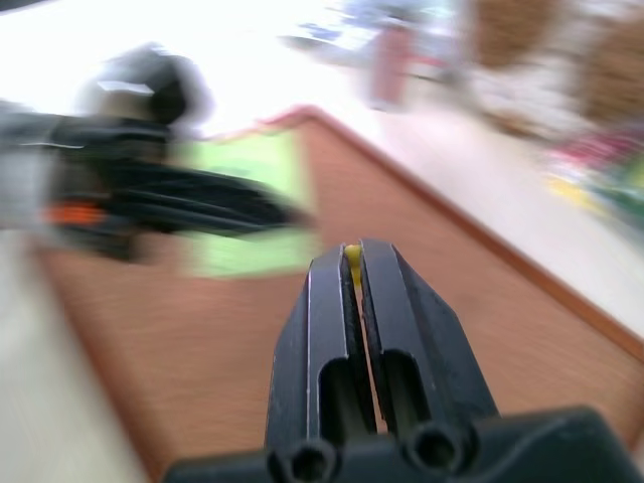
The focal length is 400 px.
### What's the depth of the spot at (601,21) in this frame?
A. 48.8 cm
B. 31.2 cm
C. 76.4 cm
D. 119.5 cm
B

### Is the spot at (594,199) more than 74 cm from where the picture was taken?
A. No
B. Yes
A

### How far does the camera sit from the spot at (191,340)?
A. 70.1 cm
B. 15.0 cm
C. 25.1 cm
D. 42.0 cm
C

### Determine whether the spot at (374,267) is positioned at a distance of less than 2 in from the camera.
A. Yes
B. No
B

